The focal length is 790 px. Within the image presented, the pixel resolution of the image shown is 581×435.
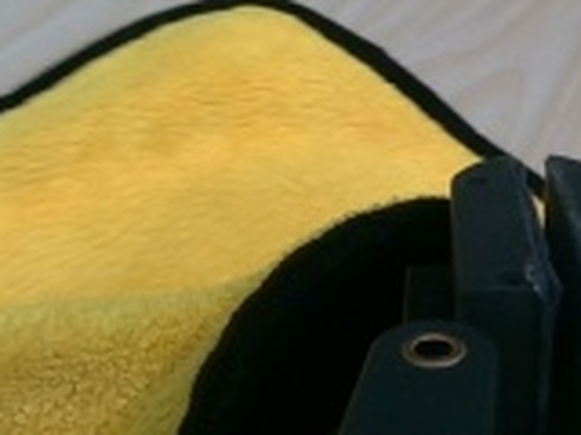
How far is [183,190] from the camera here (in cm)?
21.0

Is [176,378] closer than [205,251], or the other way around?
[176,378]

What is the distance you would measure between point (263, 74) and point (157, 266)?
6.3 cm

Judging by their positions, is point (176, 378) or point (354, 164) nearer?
point (176, 378)

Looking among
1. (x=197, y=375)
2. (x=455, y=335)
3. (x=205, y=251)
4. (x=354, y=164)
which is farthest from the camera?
(x=354, y=164)

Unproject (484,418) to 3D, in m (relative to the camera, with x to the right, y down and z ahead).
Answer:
(0.015, 0.016, 0.062)

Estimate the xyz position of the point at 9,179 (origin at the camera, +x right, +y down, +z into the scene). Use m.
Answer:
(-0.063, -0.009, 0.201)

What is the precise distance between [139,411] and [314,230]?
0.06m

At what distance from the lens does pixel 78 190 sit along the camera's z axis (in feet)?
0.67

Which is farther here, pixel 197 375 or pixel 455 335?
pixel 197 375

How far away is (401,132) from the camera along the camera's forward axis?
9.03 inches

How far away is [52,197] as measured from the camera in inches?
7.96

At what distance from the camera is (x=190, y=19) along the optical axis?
237 millimetres

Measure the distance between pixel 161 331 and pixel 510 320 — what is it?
0.12 meters

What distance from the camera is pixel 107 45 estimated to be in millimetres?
233

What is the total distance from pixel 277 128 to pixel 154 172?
3.5 cm

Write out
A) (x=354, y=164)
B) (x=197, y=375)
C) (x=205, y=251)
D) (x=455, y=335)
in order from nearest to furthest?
(x=455, y=335), (x=197, y=375), (x=205, y=251), (x=354, y=164)

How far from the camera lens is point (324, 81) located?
229mm

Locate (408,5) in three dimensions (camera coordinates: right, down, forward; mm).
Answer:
(41, -75, 272)

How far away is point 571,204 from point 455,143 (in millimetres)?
143

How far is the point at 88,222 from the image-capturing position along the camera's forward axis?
201 millimetres

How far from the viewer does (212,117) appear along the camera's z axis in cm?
21.8
